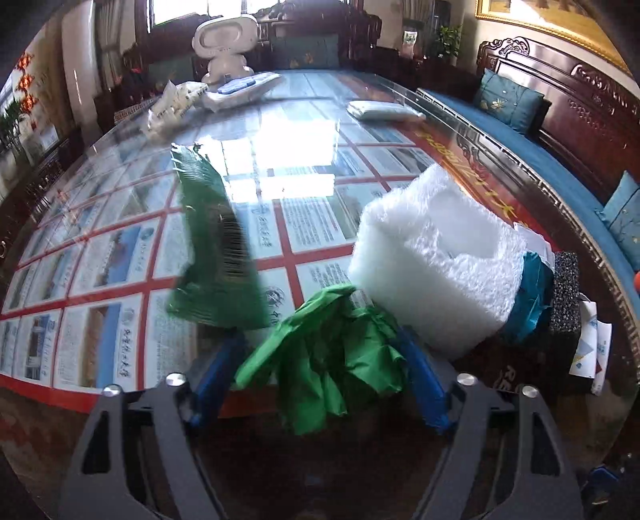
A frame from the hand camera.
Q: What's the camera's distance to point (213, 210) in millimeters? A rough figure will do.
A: 106 mm
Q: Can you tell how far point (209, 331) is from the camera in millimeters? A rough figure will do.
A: 128 mm
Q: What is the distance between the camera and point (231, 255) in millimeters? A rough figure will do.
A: 110 mm
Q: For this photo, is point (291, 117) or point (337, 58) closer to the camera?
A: Point (291, 117)
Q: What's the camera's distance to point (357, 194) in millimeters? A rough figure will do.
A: 212 mm
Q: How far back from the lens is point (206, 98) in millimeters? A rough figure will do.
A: 358 mm
